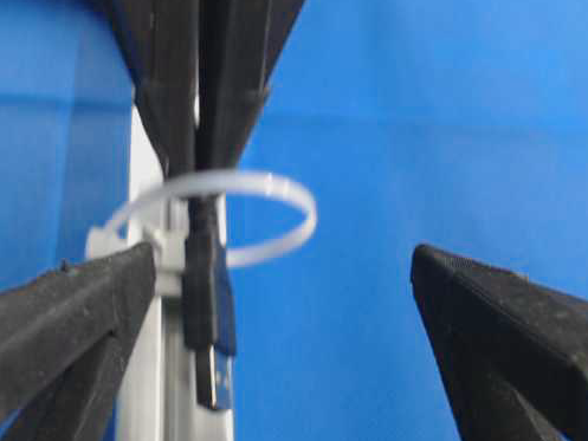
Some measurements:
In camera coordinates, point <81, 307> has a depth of 11.2 centimetres.
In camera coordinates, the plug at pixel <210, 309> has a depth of 15.0 centimetres.
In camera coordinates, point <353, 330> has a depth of 23.4 centimetres.
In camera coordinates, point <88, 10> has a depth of 29.3 centimetres.
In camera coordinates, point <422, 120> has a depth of 29.3 centimetres.
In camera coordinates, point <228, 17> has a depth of 15.3 centimetres.
